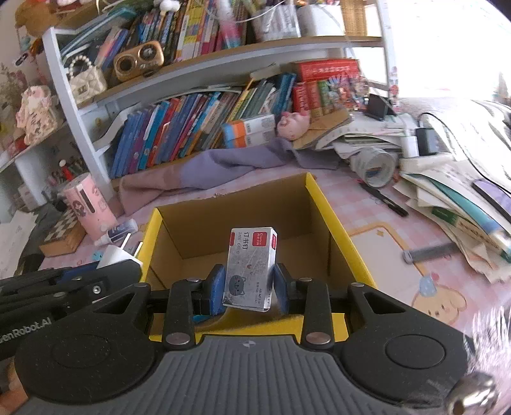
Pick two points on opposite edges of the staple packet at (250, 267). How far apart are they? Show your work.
True size ≈ 5.1 cm
Opposite edges: (246, 309), (254, 227)
Size in the image = √((254 - 246)² + (309 - 227)²) = 82 px
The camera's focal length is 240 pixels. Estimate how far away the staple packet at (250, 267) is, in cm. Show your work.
Distance from the camera = focal length × true size / size in the image = 240 × 5.1 / 82 = 14.9 cm
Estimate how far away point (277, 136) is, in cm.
64.0
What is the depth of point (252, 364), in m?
0.05
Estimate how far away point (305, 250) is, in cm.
37.1
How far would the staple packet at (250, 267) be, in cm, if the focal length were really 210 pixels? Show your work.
Distance from the camera = focal length × true size / size in the image = 210 × 5.1 / 82 = 13.1 cm
